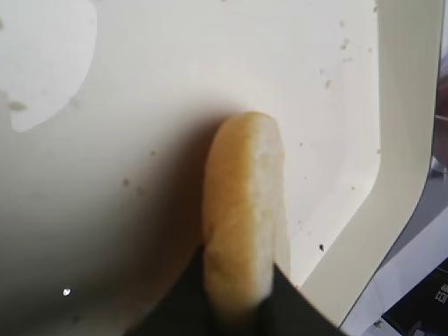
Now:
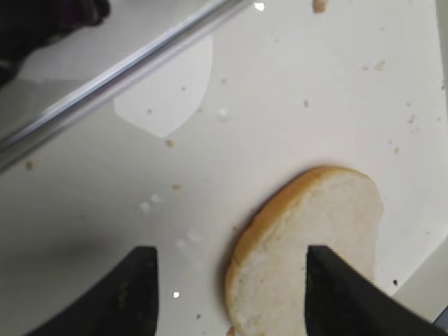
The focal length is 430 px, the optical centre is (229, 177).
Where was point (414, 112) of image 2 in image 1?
[346, 36]
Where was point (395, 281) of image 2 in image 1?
[321, 246]
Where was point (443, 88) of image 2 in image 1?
[375, 10]
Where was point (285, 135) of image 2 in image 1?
[198, 42]
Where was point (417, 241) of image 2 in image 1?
[343, 198]
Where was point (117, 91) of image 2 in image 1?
out of view
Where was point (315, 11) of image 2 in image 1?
out of view
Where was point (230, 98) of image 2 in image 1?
out of view
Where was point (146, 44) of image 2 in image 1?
out of view
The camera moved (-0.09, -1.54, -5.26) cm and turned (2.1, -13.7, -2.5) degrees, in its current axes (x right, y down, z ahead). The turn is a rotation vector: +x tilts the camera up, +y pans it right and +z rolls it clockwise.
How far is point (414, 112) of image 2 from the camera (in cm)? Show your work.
In image 1: (346, 36)
Lens distortion: small
Corrected for the turn = (346, 36) rotated by (-2.1, 13.7, 2.5) degrees = (471, 48)
Shift in y = 48 - 112 = -64 px
Pixels from centre = 48 - 177 = -129 px
Depth = (focal length × move down - pixels from centre × move ahead) / shift = (430 × (-1.54) - (-129) × (-5.26)) / (-64) = (-662.2 - 678.54) / (-64) = -1340.74 / (-64) = 20.9 cm
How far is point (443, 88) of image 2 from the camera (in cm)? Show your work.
In image 1: (375, 10)
Lens distortion: small
Corrected for the turn = (375, 10) rotated by (-2.1, 13.7, 2.5) degrees = (507, 18)
Shift in y = 18 - 88 = -70 px
Pixels from centre = 18 - 177 = -159 px
Depth = (focal length × move down - pixels from centre × move ahead) / shift = (430 × (-1.54) - (-159) × (-5.26)) / (-70) = (-662.2 - 836.34) / (-70) = -1498.54 / (-70) = 21.4 cm
